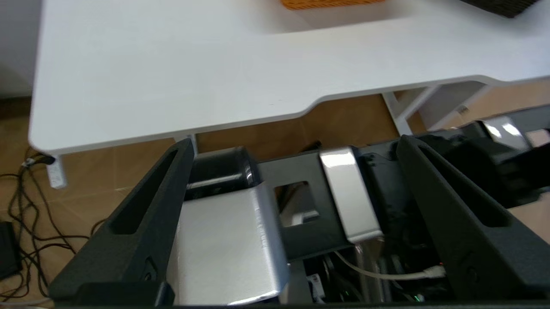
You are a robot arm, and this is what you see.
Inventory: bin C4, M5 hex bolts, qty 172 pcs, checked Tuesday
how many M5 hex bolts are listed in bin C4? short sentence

Bin C4 lists 172 pcs of M5 hex bolts.

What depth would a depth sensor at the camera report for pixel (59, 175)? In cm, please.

106.6 cm.

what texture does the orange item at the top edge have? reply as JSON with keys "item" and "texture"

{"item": "orange item at the top edge", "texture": "woven"}

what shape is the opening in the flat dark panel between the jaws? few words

roughly rectangular

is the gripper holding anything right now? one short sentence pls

No, the jaws are open with nothing held between them.

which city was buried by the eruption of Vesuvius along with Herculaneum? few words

Pompeii, in AD 79

